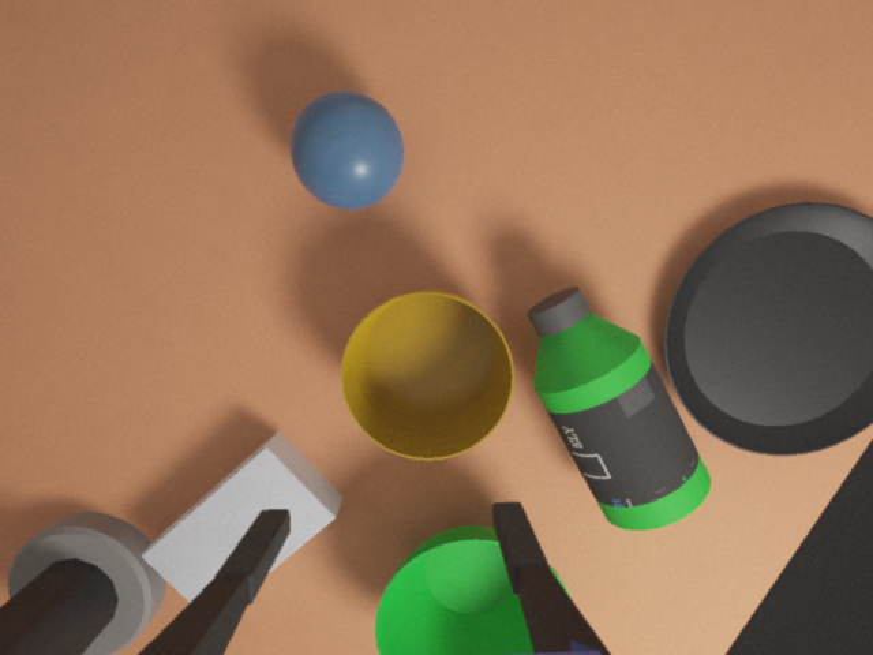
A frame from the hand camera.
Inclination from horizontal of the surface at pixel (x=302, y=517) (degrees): 0
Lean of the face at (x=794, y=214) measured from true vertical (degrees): 56
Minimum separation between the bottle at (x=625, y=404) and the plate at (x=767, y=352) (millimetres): 12
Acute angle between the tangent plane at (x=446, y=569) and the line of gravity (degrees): 90
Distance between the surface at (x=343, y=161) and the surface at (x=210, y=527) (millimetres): 221
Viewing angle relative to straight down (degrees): 10
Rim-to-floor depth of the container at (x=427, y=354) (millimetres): 46
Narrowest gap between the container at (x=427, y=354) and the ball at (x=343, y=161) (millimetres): 48
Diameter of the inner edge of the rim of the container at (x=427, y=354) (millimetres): 85
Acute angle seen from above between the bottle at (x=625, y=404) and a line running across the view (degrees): 61
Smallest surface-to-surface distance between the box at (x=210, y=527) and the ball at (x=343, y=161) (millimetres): 139
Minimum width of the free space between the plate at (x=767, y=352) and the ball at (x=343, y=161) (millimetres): 162
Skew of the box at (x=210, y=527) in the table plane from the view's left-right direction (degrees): 41
